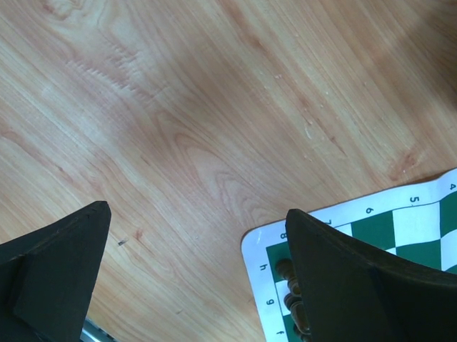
[request] How much left-right adjustment before the fingers are lined up with the board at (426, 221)? Measure in millimeters. No need to be exact.
[reply] right: 192
[request] How much does the wrist need to advance for the fingertips to be even with the board? Measure in millimeters. No need to be exact. Number only.
[reply] 56
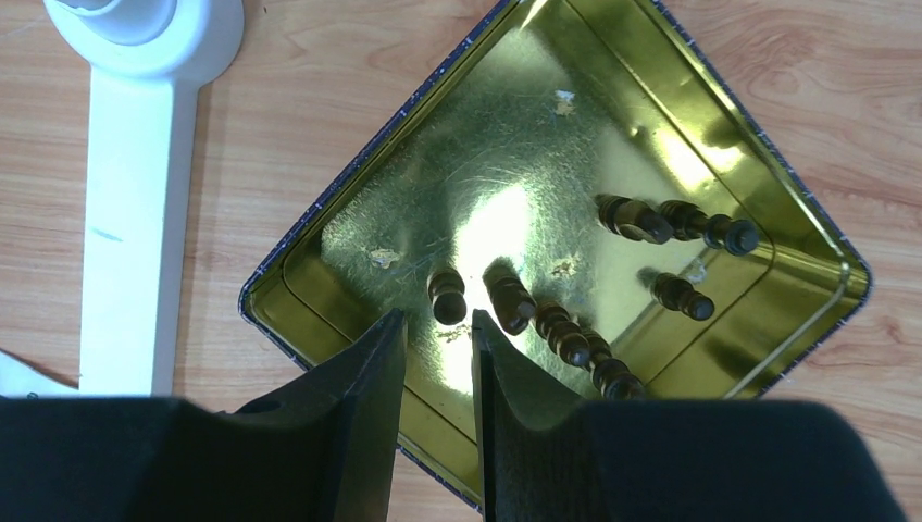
[request] How much left-right adjustment before the fingers are lined up with the gold tin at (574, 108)? Measure in millimeters. No need to be exact.
[reply] right: 56
[request] How much does the wrist need to advance for the fingertips to be even with the brown pawn at (632, 220)? Measure in millimeters. No need to be exact. Number only.
[reply] 46
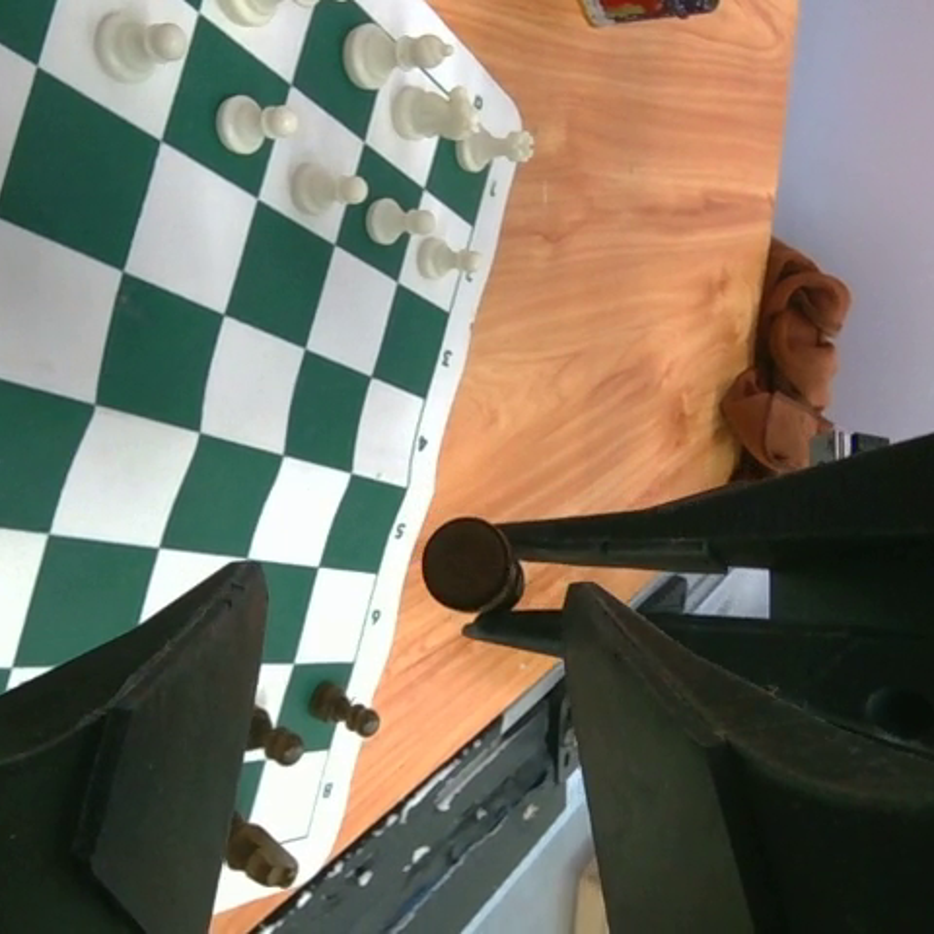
[request] How much left-right adjustment before the fingers are lined up with the brown pawn at (331, 705)? Measure in millimeters. No need to be exact.
[reply] left: 32
[request] How much does the wrist need to advance for the fingertips to be even with the brown pawn at (331, 705)? Measure in millimeters. No need to be exact. Number only.
[reply] 59
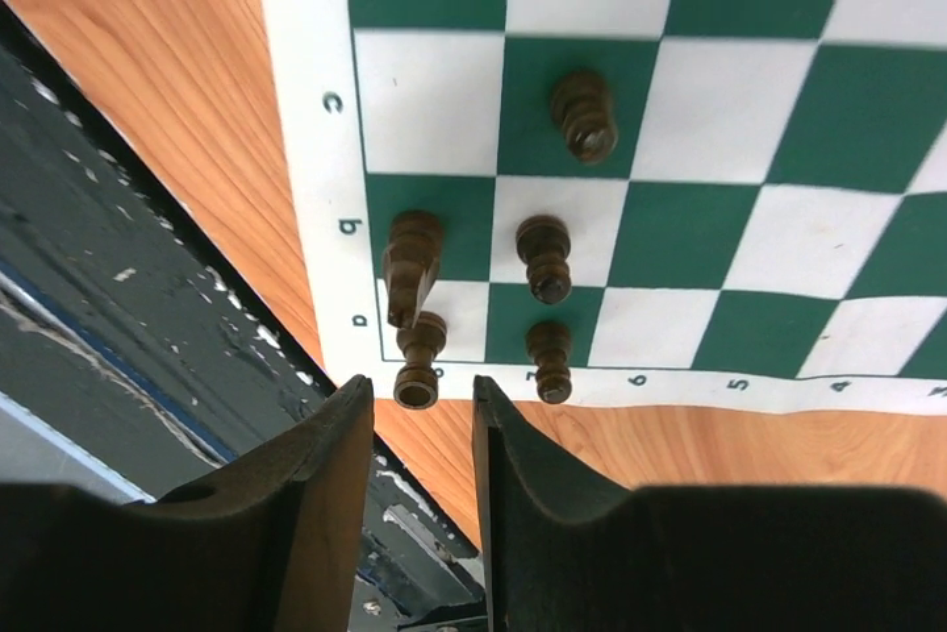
[request] How much left-right adjustment before the fingers are lined up with the board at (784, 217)? Measure in millimeters. No need to be exact.
[reply] right: 104
[request] How much does the wrist need to advance for the fingertips to be even with the board? Measure in millimeters. No need to be exact. Number only.
[reply] 44
